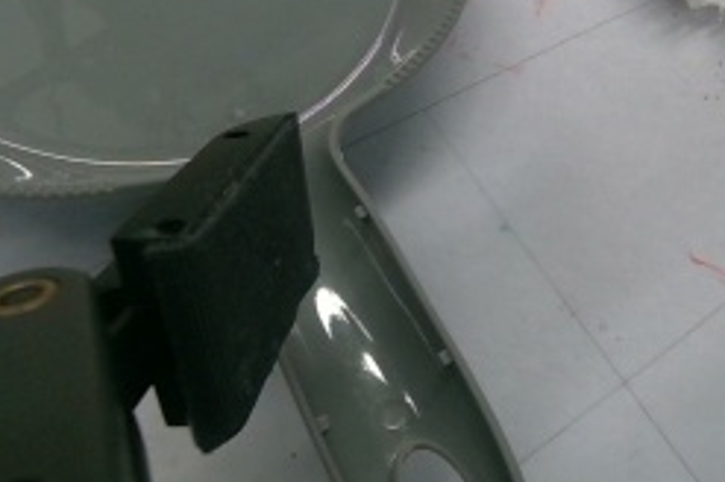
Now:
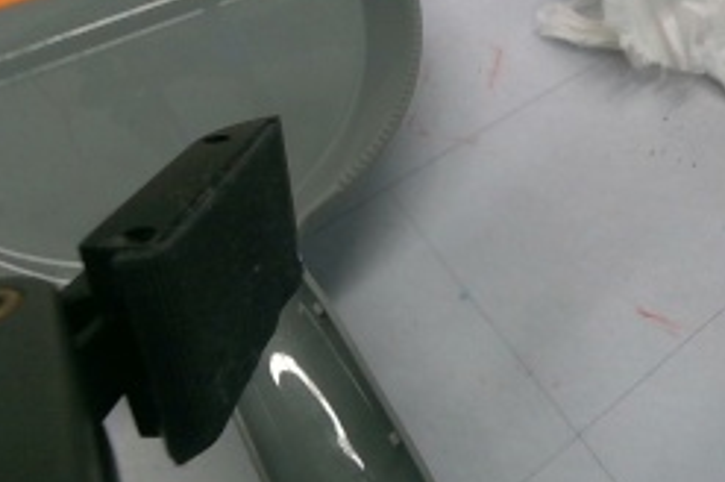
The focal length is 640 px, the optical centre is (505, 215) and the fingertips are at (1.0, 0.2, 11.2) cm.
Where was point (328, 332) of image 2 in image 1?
[369, 241]
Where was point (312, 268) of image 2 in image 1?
[354, 169]
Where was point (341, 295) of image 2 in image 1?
[380, 208]
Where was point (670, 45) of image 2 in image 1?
out of view
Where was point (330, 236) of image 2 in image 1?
[362, 152]
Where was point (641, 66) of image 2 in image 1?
[698, 6]
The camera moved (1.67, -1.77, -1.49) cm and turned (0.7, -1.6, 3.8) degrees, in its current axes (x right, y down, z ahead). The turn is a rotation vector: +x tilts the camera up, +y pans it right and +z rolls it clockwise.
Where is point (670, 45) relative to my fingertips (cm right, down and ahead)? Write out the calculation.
In image 1: out of view, so can't triangulate
Depth ≈ 21.5 cm
Right of the camera = (x - centre x) · depth / focal length = (670 - 505) · 21.5 / 640 = 5.5 cm
Down from the camera = (y - centre y) · depth / focal length = (45 - 215) · 21.5 / 640 = -5.7 cm
From the fingertips = (right, down, depth) - fingertips = (5.5, -5.7, 21.5) - (1.0, 0.2, 11.2) = (4.5, -5.9, 10.3) cm
Between the fingers? no
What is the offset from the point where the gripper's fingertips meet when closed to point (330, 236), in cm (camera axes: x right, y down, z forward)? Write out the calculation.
In image 1: (362, 152)
Lens distortion: small
Without the rotation = (362, 152) rotated by (-0.7, 1.6, -3.8) degrees = (377, 169)
Parallax in y = 169 - 236 = -67 px
Pixels from centre = 169 - 215 = -46 px
Depth = (focal length · move down - pixels from centre · move ahead) / parallax = (640 · (-1.77) - (-46) · (-1.49)) / (-67) = (-1132.8 - 68.54) / (-67) = -1201.34 / (-67) = 17.9 cm
Right of the camera = (x - centre x) · depth / focal length = (330 - 505) · 17.9 / 640 = -4.9 cm
Down from the camera = (y - centre y) · depth / focal length = (236 - 215) · 17.9 / 640 = 0.6 cm
From the fingertips = (right, down, depth) - fingertips = (-4.9, 0.6, 17.9) - (1.0, 0.2, 11.2) = (-5.9, 0.4, 6.7) cm
Between the fingers? no
